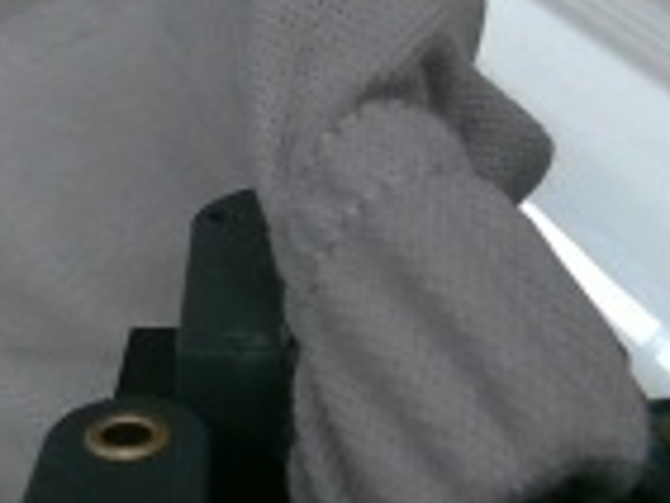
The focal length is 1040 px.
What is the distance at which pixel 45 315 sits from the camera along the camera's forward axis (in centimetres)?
15.1

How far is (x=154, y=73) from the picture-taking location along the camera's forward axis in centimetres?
14.6

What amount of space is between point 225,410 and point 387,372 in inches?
0.62

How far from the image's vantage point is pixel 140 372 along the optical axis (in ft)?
0.30

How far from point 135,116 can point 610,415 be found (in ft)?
0.32

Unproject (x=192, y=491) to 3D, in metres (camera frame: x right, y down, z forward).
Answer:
(-0.009, 0.015, 0.066)

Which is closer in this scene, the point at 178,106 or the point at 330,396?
the point at 330,396

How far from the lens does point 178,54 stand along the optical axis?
143 millimetres

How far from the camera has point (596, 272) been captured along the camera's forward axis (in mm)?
353

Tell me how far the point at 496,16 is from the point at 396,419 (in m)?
0.35

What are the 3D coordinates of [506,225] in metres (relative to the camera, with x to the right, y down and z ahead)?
(0.012, -0.002, 0.075)

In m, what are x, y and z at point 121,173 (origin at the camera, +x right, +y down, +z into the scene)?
(-0.031, -0.011, 0.148)

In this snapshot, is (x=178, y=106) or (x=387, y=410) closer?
(x=387, y=410)

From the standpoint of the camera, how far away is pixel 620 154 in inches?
14.60

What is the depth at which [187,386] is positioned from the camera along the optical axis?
0.259 feet

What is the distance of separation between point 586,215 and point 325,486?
30.4 centimetres

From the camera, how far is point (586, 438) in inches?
2.62

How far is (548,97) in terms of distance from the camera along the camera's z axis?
1.251 feet

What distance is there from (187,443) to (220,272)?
0.02 metres

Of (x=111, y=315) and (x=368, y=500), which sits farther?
(x=111, y=315)

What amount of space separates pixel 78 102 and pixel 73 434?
0.298 feet
